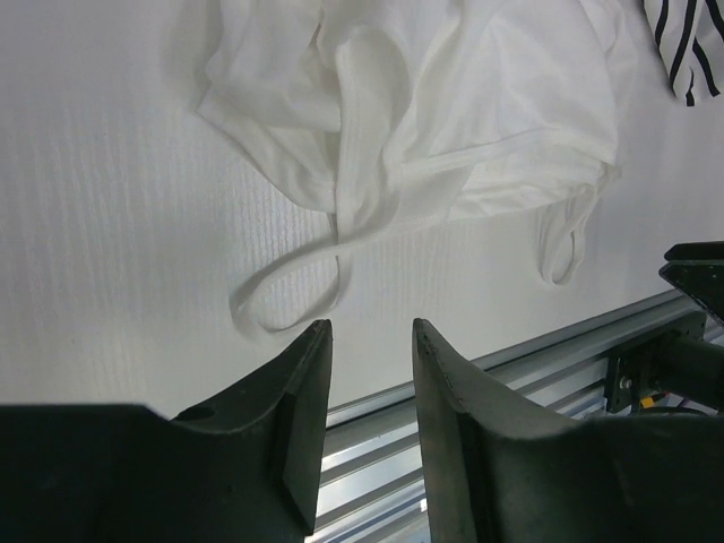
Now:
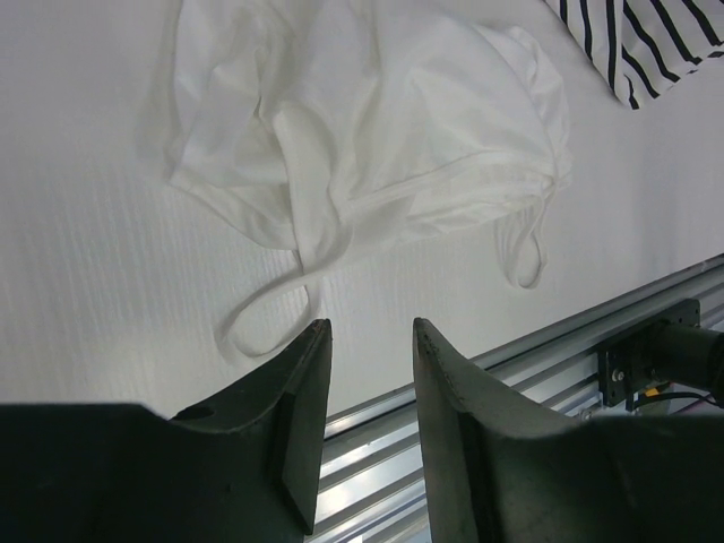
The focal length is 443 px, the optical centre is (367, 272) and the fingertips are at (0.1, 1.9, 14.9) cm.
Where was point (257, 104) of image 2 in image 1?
[316, 29]
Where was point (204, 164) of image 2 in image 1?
[250, 91]
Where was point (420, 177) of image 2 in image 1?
[480, 147]
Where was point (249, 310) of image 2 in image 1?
[272, 279]
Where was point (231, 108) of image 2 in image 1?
[286, 27]
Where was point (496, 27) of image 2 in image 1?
out of view
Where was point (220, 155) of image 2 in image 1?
[270, 83]
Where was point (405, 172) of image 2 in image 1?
[466, 139]
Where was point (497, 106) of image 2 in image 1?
[573, 77]
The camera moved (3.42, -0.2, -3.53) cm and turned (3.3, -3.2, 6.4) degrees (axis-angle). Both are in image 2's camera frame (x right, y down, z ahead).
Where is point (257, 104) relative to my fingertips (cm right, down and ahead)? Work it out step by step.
In image 1: (316, 29)
Lens distortion: small
Corrected for the turn = (316, 29) rotated by (-3.3, 3.2, -6.4) degrees = (318, 68)
Shift in x = 318 − 257 = 61 px
Pixels from centre = 318 − 367 = -49 px
Depth = (focal length × move right − pixels from centre × move ahead) ÷ shift = (443 × 3.42 − (-49) × (-3.53)) ÷ 61 = (1515.06 − 172.97) ÷ 61 = 1342.09 ÷ 61 = 22.0 cm
Right of the camera = (x − centre x) × depth ÷ focal length = (257 − 367) × 22.0 ÷ 443 = -5.5 cm
Down from the camera = (y − centre y) × depth ÷ focal length = (104 − 272) × 22.0 ÷ 443 = -8.3 cm
From the fingertips = (right, down, depth) − fingertips = (-5.5, -8.3, 22.0) − (0.1, 1.9, 14.9) = (-5.6, -10.2, 7.1) cm
Would the fingertips close on that exact spot? no
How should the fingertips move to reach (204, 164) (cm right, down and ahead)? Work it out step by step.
In image 1: (250, 91)
Lens distortion: small
Corrected for the turn = (250, 91) rotated by (-3.3, 3.2, -6.4) degrees = (261, 135)
Shift in x = 261 − 204 = 57 px
Pixels from centre = 261 − 367 = -106 px
Depth = (focal length × move right − pixels from centre × move ahead) ÷ shift = (443 × 3.42 − (-106) × (-3.53)) ÷ 57 = (1515.06 − 374.18) ÷ 57 = 1140.88 ÷ 57 = 20.0 cm
Right of the camera = (x − centre x) × depth ÷ focal length = (204 − 367) × 20.0 ÷ 443 = -7.4 cm
Down from the camera = (y − centre y) × depth ÷ focal length = (164 − 272) × 20.0 ÷ 443 = -4.9 cm
From the fingertips = (right, down, depth) − fingertips = (-7.4, -4.9, 20.0) − (0.1, 1.9, 14.9) = (-7.5, -6.8, 5.1) cm
Would the fingertips close on that exact spot? no
